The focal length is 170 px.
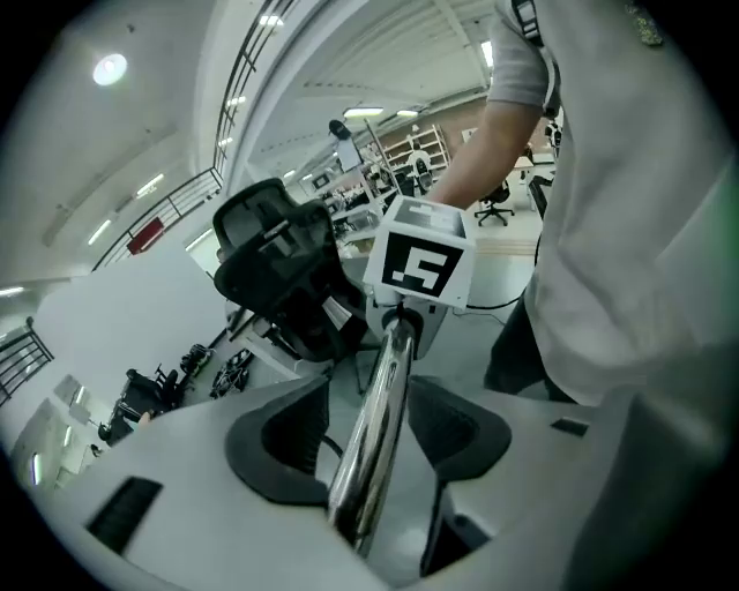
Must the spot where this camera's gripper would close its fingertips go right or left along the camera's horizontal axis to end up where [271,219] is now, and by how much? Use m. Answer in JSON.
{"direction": "left", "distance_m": 0.327}

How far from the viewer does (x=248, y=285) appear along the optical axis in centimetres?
52.6

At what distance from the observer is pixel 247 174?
2.793 metres

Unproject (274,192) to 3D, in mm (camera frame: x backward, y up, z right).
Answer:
(-535, 360, -342)

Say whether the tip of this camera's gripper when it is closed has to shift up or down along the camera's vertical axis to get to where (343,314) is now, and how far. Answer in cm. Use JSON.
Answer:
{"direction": "down", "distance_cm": 5.4}

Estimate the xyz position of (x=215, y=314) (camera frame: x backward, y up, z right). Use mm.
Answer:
(-2930, -477, -3200)

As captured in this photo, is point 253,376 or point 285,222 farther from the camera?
point 253,376

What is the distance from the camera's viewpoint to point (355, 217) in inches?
95.12

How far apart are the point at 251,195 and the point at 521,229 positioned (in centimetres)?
296.4

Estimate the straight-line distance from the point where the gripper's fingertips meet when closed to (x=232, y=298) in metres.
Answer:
0.602

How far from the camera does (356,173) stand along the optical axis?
164.3 centimetres

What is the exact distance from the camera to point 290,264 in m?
0.630

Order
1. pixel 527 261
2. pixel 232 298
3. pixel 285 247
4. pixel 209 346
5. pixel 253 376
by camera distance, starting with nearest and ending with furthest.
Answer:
pixel 232 298 → pixel 285 247 → pixel 527 261 → pixel 253 376 → pixel 209 346

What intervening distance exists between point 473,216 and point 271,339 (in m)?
3.383

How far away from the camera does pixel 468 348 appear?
1.006 m

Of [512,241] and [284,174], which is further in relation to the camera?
[284,174]

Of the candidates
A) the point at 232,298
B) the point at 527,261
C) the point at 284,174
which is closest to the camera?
the point at 232,298

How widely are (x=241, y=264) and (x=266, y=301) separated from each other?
6.75 inches

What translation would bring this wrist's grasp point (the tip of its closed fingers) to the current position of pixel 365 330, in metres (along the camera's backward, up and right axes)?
(-0.825, -0.159, -0.027)

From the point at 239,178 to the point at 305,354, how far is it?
4.161m

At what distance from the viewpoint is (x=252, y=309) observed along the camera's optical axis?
56.9 centimetres

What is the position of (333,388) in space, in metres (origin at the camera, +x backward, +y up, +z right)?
(-1.214, -0.738, -0.272)

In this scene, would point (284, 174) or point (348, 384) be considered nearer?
point (348, 384)

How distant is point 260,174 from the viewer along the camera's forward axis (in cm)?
252.6

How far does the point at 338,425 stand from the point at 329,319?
0.796 meters

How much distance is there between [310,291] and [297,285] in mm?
69

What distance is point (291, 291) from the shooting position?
0.673 metres
